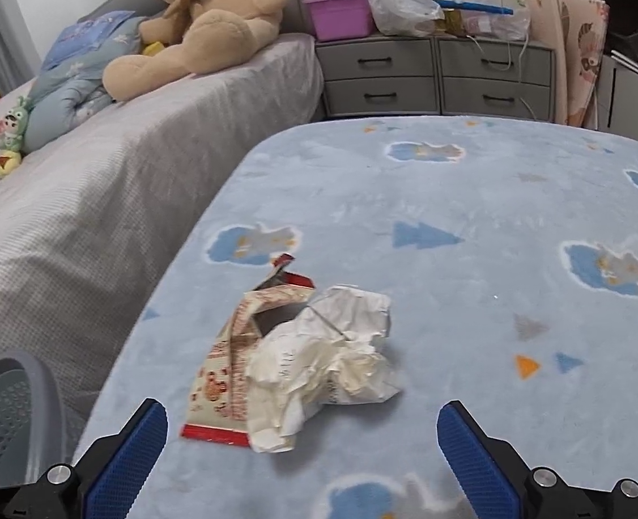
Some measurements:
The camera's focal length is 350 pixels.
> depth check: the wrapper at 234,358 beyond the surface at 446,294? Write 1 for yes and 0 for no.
0
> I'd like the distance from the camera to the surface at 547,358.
16.3 cm.
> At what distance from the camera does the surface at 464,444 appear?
8.5 cm.
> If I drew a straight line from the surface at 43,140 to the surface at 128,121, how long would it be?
97.9 cm.
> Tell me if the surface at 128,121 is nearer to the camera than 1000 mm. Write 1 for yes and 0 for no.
1
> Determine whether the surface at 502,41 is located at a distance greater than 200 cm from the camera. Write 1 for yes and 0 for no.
0
